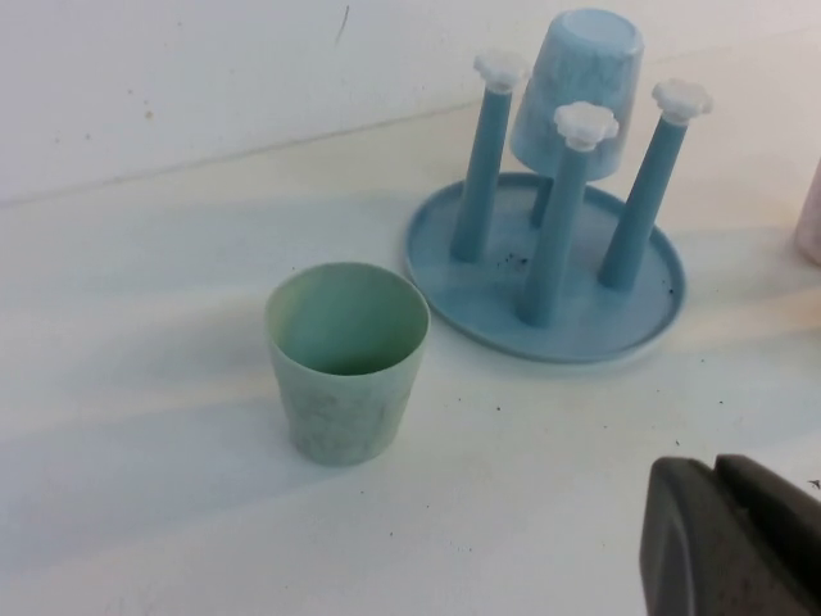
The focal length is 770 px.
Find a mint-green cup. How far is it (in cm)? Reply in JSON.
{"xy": [347, 324], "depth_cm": 41.5}
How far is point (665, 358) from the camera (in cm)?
48.5
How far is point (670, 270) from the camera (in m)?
0.545
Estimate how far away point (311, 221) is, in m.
0.569
